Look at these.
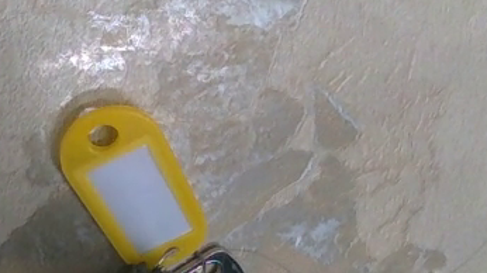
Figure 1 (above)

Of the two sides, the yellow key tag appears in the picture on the left.
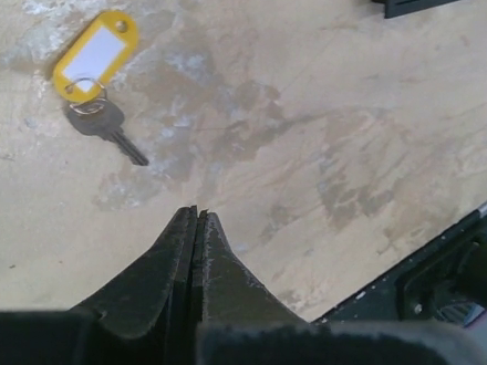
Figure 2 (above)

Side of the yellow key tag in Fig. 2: left.
